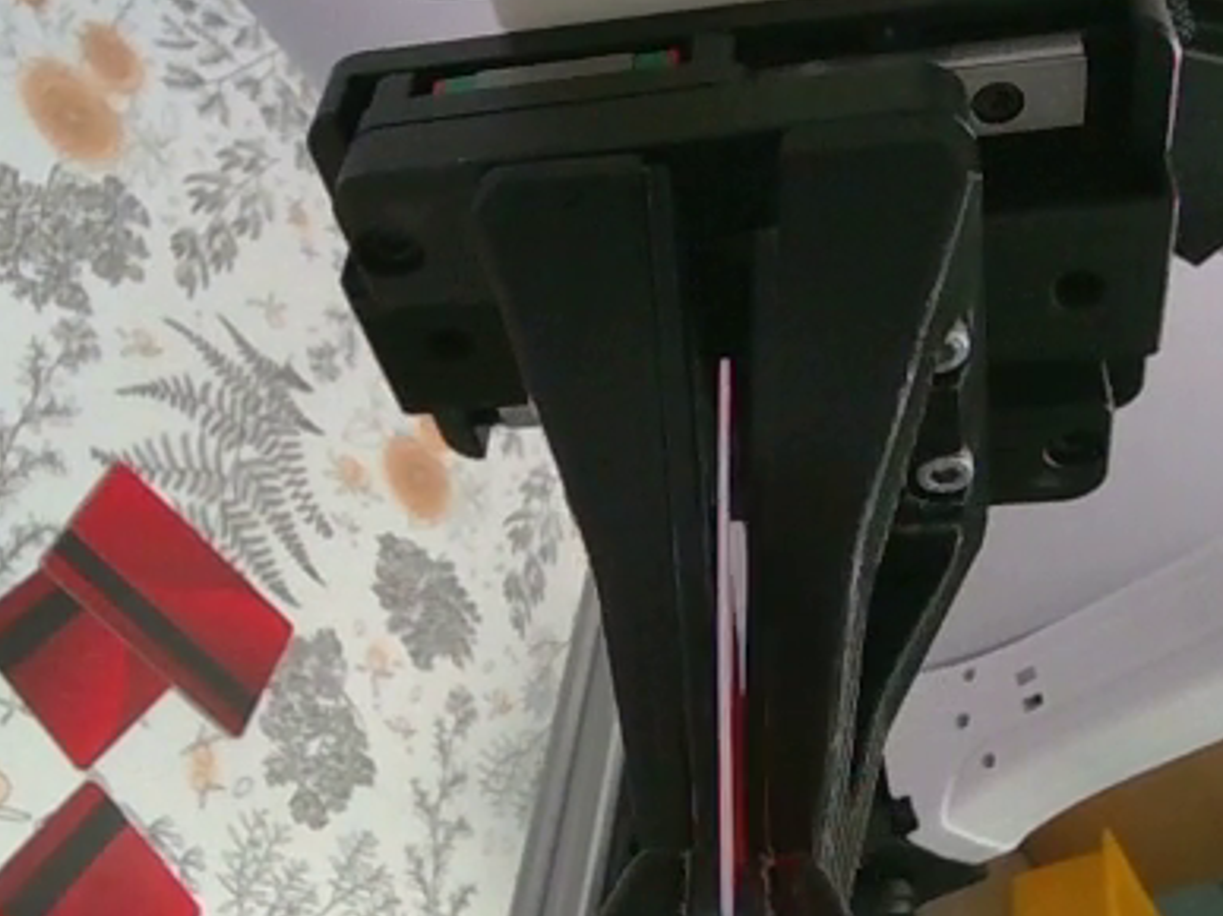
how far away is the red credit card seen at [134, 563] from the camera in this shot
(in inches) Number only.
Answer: 17.1
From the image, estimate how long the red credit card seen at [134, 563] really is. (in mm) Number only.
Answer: 84
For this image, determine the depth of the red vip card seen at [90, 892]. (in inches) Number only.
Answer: 14.8
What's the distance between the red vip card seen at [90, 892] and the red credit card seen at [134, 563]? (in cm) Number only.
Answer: 10.5
